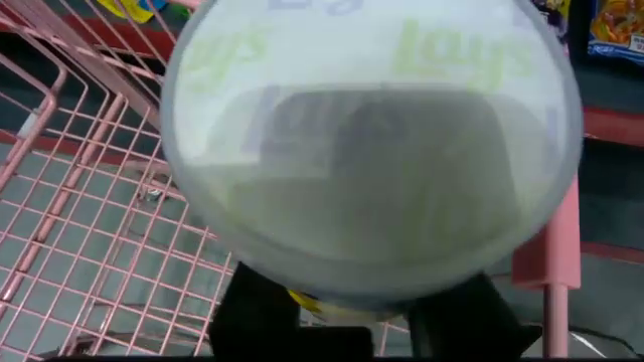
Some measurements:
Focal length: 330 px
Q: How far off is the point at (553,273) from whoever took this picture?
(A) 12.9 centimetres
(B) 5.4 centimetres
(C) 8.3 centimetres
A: (A)
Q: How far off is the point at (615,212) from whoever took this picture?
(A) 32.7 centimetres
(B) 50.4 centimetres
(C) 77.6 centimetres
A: (C)
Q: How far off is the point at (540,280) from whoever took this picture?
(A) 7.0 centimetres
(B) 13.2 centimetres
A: (B)
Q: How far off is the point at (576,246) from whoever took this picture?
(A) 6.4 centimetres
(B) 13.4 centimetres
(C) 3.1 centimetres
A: (B)
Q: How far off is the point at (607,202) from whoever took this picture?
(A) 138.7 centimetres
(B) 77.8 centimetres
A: (B)
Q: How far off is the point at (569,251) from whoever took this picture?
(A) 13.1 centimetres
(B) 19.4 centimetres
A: (A)
